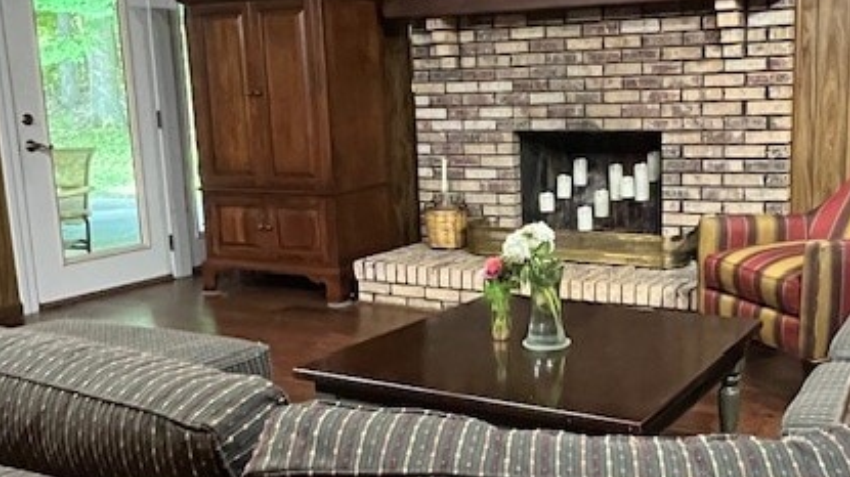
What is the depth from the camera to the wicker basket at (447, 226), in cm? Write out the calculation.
Edge pixels: (423, 228), (467, 228)
Real span across the line of sight: about 24.2 cm
Apparent span = 467 - 423 = 44 px
Focal length: about 960 px
Distance from the camera = focal length * real span / apparent span = 960 * 24.2 / 44 = 528.0 cm
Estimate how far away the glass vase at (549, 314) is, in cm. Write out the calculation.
Edge pixels: (551, 265), (550, 352)
Real span across the line of sight: about 23.7 cm
Apparent span = sqrt((551 - 550)^2 + (352 - 265)^2) = 87 px
Distance from the camera = focal length * real span / apparent span = 960 * 23.7 / 87 = 261.5 cm
